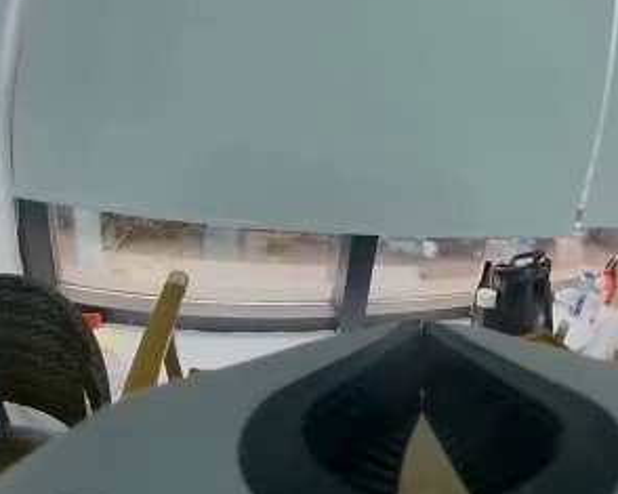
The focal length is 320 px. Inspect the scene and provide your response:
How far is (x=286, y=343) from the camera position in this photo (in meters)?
0.979

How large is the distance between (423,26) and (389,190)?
428 mm

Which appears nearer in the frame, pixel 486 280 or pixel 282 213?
pixel 282 213

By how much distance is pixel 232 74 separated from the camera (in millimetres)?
635

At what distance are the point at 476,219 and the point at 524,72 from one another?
1.563 feet

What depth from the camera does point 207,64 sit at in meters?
0.622

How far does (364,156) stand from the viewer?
2.408 ft

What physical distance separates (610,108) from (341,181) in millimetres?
1078

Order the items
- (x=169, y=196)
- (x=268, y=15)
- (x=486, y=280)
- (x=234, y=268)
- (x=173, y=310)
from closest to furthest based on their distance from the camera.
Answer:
1. (x=173, y=310)
2. (x=268, y=15)
3. (x=169, y=196)
4. (x=486, y=280)
5. (x=234, y=268)

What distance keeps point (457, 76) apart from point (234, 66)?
1.791 feet

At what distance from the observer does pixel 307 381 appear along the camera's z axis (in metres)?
0.083

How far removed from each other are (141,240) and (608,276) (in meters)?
1.792

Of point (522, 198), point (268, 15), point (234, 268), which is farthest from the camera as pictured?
point (234, 268)

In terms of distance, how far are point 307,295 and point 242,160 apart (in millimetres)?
547

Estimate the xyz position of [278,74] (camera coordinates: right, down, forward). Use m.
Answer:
(-0.084, -0.365, 0.642)

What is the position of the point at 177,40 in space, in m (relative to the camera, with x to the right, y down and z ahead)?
(-0.305, -0.407, 0.597)

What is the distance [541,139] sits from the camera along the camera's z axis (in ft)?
2.506

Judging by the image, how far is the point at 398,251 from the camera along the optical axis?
1.170 meters

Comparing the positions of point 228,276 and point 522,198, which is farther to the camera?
point 228,276

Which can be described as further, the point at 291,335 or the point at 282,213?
the point at 291,335

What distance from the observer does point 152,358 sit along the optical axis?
327mm

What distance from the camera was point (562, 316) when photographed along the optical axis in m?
1.081

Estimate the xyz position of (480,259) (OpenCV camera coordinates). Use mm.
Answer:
(731, 82, 1266)
